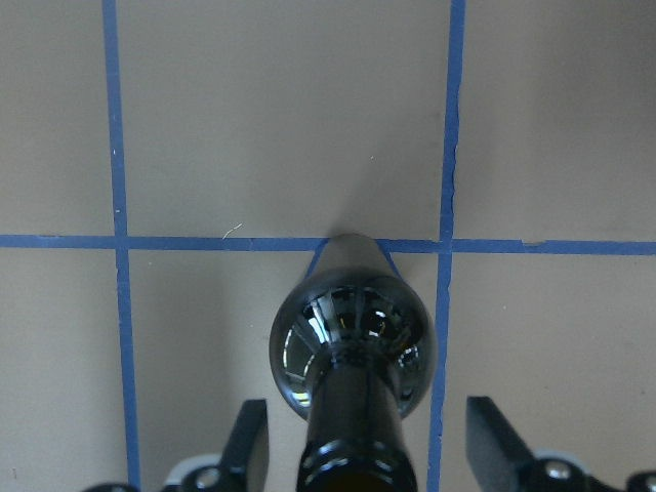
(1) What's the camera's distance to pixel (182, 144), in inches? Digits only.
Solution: 13.6
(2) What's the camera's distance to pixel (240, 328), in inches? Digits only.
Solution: 14.4
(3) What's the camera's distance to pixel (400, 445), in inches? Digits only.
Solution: 4.7
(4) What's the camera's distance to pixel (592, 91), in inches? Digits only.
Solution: 12.9
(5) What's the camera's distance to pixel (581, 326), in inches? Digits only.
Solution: 13.9
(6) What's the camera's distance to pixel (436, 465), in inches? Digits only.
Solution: 14.7
